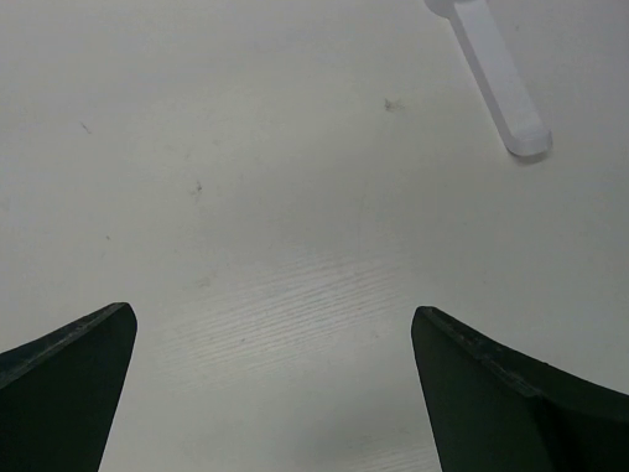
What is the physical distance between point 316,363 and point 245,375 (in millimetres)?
60

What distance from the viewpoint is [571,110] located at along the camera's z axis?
0.444m

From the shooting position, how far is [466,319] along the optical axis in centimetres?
40.2

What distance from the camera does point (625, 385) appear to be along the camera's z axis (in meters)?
0.383

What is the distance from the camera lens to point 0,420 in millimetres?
78

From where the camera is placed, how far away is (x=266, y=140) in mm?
453

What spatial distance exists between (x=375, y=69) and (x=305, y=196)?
14.1cm

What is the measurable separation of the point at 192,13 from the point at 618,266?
1.511 feet

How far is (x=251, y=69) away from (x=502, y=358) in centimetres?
43.0

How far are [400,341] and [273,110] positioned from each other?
240 millimetres

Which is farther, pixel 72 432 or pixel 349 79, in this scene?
pixel 349 79

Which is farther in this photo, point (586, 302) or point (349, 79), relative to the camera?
point (349, 79)

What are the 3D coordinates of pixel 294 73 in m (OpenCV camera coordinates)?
(-0.020, -0.155, 0.470)

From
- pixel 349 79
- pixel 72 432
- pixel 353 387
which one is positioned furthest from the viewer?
pixel 349 79

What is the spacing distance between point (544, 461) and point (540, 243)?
1.236ft

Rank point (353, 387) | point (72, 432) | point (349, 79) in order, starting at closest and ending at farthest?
point (72, 432), point (353, 387), point (349, 79)

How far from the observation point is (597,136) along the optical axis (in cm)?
43.7

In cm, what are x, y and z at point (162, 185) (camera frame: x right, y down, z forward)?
(-14.2, -4.7, 44.7)

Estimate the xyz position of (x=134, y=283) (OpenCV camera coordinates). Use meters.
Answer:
(-0.161, 0.042, 0.424)

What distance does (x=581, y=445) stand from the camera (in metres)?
0.064

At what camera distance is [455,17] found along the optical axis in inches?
18.23

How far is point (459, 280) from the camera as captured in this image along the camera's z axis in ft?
1.347

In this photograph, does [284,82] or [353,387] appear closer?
[353,387]
